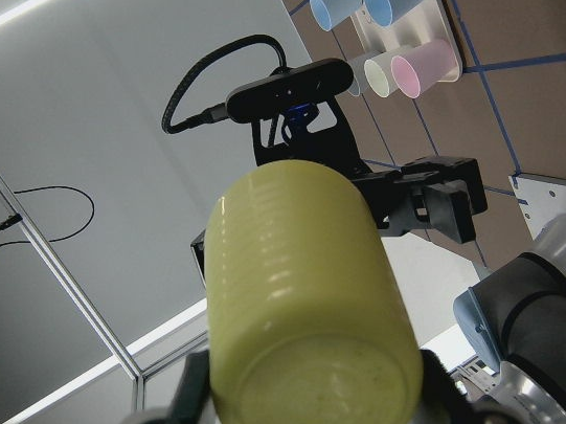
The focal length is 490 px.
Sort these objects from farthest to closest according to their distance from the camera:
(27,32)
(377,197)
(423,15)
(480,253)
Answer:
1. (27,32)
2. (480,253)
3. (423,15)
4. (377,197)

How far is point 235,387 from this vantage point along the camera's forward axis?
123mm

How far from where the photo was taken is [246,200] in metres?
0.164

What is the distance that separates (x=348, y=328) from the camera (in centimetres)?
11.8

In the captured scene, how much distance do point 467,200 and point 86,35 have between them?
4.994ft

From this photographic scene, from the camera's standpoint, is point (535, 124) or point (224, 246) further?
point (535, 124)

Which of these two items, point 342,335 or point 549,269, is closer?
point 342,335

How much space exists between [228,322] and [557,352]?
0.557 metres

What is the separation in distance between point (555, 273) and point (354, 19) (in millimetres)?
646

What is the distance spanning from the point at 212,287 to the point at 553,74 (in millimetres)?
646

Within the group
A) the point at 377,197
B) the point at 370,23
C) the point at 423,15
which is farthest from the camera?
the point at 370,23

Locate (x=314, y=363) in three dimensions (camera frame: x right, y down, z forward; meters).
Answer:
(0.008, 0.037, 0.121)

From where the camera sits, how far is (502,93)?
0.746m

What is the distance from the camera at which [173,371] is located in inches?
71.14

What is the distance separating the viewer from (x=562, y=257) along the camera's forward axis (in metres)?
0.704

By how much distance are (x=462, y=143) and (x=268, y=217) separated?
0.862 meters

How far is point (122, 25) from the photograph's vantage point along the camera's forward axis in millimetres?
1487

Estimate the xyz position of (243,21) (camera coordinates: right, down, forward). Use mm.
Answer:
(-131, -629, 1589)

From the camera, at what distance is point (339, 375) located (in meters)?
0.123

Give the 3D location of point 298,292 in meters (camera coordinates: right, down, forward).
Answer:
(0.004, 0.020, 0.121)

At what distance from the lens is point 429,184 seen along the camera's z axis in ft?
0.808

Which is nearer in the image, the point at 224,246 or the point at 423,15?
the point at 224,246

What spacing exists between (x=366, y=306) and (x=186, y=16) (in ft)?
5.213
